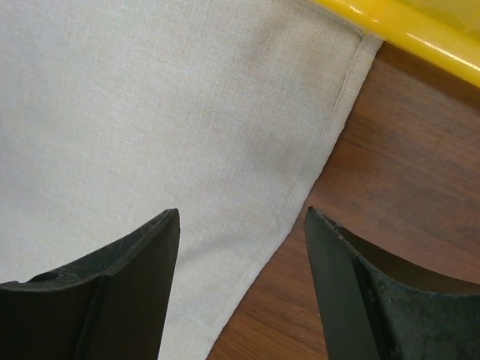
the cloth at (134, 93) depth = 22 cm
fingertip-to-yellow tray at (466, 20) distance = 14 cm
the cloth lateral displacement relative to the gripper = Left by 7 cm
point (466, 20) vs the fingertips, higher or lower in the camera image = Higher
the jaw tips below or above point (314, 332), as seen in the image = Above
